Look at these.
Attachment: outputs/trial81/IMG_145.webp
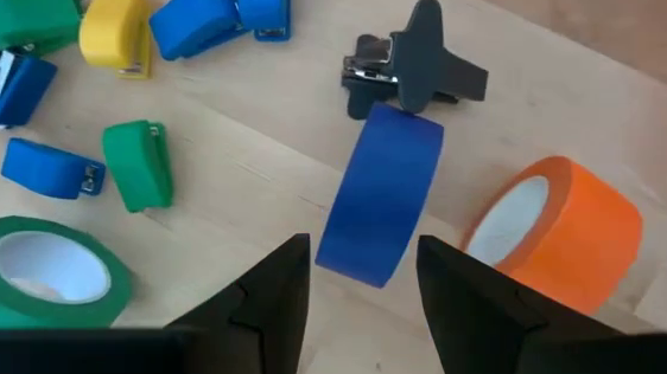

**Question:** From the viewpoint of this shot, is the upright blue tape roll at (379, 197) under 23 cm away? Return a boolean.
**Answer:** true

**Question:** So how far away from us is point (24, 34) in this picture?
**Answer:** about 15.7 cm

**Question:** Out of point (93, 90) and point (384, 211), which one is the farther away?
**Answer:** point (93, 90)

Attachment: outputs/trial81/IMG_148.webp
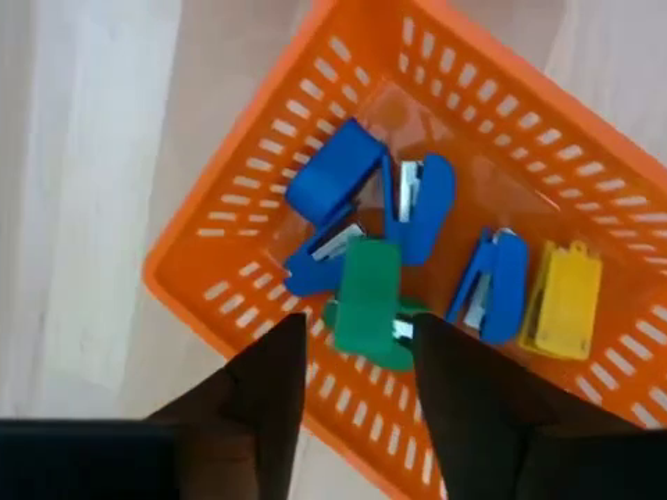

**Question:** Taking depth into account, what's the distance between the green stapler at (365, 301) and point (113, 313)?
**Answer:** about 13.4 cm

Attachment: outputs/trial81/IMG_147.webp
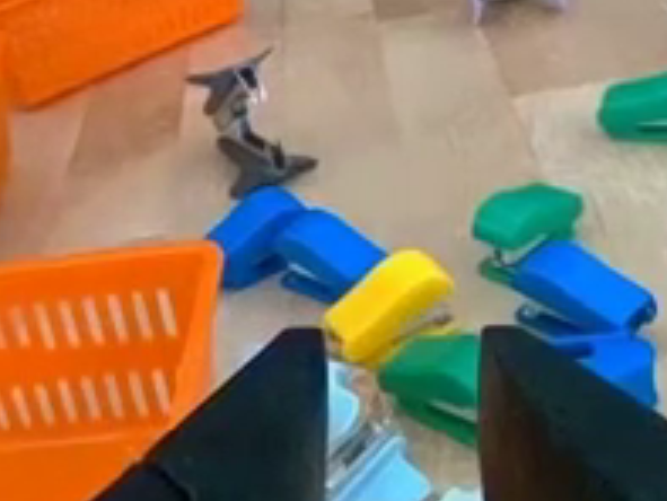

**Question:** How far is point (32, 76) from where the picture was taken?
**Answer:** about 52.1 cm

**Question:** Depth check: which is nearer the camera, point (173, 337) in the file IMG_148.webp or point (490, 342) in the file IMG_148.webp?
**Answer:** point (490, 342) in the file IMG_148.webp

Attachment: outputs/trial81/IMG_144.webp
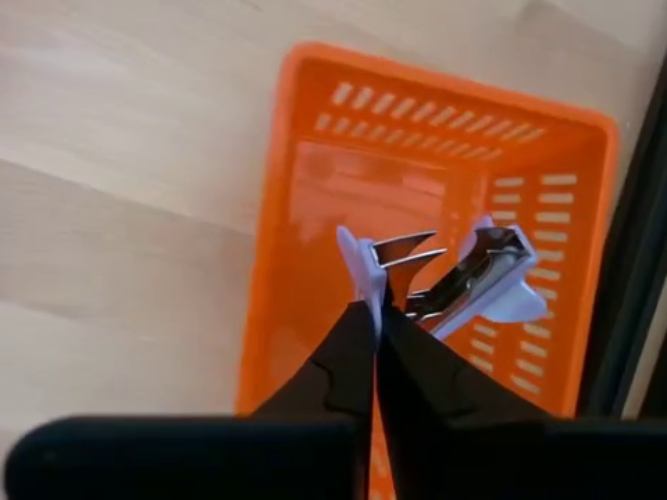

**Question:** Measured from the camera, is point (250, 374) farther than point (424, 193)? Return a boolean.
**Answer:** false

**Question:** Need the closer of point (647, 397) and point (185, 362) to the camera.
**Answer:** point (185, 362)

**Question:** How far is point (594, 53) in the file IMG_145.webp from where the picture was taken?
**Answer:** about 16.0 cm

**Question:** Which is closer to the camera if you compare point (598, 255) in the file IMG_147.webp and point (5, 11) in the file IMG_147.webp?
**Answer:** point (598, 255) in the file IMG_147.webp

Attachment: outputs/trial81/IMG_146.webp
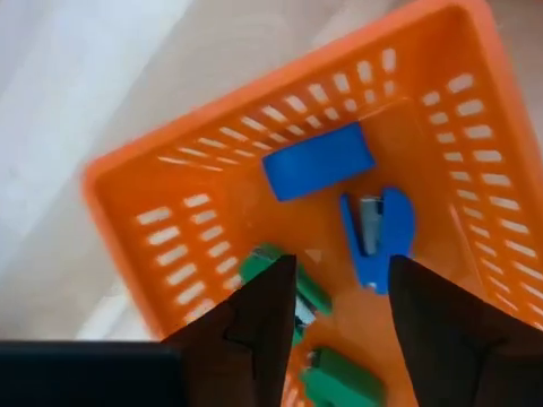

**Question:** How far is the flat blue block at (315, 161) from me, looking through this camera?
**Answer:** about 12.4 cm

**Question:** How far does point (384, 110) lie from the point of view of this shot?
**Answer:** about 13.6 cm

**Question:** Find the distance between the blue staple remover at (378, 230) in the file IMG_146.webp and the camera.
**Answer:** about 12.9 cm

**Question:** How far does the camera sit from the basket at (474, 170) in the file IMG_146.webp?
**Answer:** about 10.6 cm

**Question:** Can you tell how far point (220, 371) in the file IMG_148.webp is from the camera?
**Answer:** about 7.3 cm

